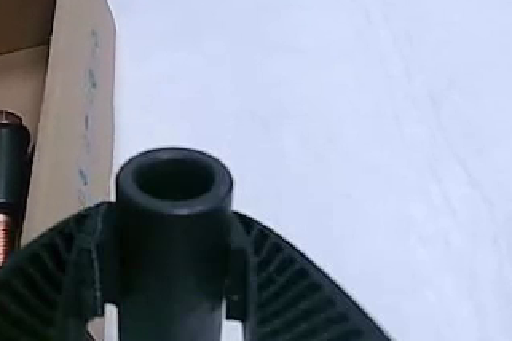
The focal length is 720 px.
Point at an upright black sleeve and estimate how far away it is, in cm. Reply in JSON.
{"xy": [176, 257], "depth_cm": 11.8}
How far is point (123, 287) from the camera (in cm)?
12.8
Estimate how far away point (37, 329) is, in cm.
9.6
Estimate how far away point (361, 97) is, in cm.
24.1
